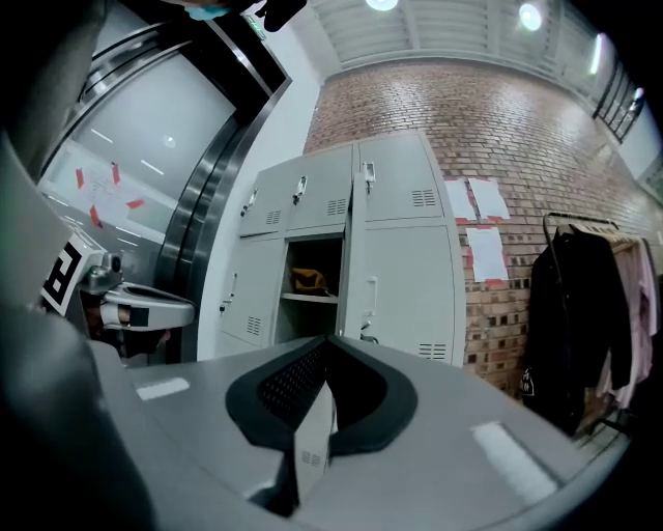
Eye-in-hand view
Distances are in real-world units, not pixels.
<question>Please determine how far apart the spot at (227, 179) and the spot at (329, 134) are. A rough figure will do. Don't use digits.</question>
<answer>one hundred twenty-six centimetres</answer>
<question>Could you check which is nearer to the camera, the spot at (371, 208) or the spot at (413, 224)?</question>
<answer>the spot at (413, 224)</answer>
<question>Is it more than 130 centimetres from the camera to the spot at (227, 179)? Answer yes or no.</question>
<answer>no</answer>
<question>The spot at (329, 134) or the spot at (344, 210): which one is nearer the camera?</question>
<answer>the spot at (344, 210)</answer>
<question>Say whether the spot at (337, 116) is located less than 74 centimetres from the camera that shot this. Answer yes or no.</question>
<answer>no</answer>
